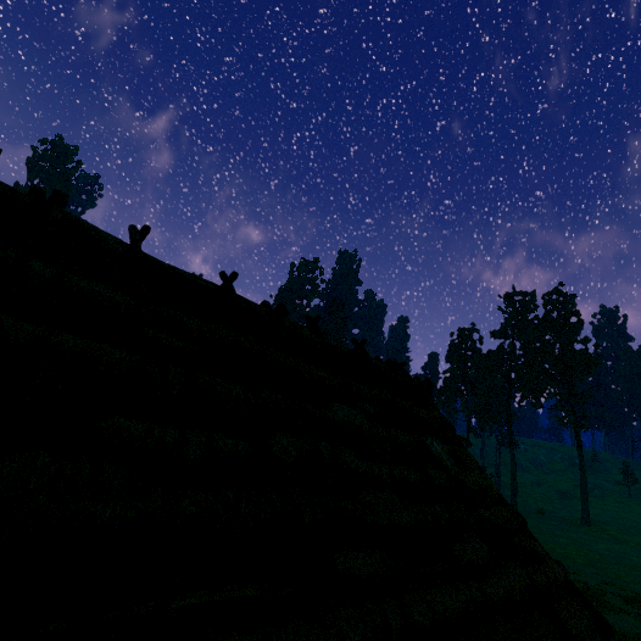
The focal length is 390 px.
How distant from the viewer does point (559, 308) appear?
216ft

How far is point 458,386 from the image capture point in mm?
70768

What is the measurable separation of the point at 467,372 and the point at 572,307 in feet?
69.2

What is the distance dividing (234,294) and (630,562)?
46883mm

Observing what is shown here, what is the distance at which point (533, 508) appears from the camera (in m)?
64.8

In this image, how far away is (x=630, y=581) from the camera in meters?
29.8

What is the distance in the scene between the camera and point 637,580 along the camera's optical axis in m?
30.4

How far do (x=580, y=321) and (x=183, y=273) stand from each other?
70604 mm

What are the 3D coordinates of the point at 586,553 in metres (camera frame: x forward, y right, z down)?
(36.40, 24.64, 21.50)

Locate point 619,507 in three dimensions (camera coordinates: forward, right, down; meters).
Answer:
(67.66, 52.12, 32.42)

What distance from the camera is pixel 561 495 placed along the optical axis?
74.3m

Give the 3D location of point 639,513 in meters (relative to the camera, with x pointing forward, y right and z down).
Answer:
(63.58, 52.27, 31.52)

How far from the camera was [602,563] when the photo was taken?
33.6 metres

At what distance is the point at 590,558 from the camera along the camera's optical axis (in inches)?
1367

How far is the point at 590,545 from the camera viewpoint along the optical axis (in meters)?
41.2
